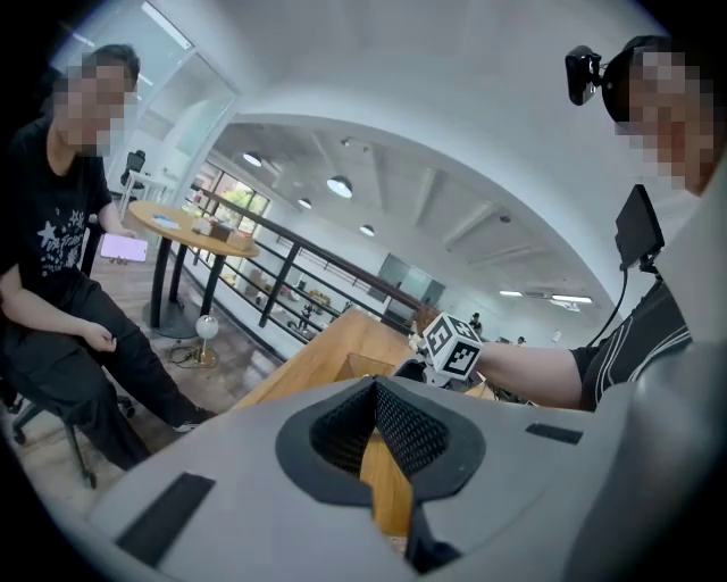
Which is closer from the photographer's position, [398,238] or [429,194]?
[429,194]

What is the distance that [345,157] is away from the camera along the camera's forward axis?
4595 millimetres

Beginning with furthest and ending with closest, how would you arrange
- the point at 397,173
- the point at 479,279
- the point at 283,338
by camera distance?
the point at 479,279
the point at 397,173
the point at 283,338

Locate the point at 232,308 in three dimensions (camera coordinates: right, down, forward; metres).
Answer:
(-1.483, 0.189, 1.592)

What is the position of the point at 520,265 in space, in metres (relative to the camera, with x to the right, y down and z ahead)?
(5.379, -0.916, 4.827)

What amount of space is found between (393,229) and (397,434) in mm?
8517

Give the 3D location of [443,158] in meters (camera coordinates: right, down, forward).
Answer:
(0.701, -1.230, 1.278)

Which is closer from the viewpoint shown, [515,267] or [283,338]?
[283,338]

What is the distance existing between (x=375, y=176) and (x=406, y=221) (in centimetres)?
317.6

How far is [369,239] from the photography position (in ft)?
26.966

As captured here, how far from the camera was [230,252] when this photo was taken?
90.7 cm

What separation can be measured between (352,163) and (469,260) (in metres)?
6.464

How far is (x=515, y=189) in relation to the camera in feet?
3.771

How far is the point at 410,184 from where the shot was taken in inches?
193.65

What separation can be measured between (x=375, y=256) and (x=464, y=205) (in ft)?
15.453

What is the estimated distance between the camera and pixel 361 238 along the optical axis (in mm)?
8264

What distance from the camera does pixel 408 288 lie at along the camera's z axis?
29.042 ft

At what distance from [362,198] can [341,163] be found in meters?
2.233

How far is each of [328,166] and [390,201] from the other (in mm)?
2829

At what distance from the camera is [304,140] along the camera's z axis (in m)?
4.106

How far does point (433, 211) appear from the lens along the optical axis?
5.867m

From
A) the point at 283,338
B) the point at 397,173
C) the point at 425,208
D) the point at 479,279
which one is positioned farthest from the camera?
the point at 479,279

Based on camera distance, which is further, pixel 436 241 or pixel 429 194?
pixel 436 241
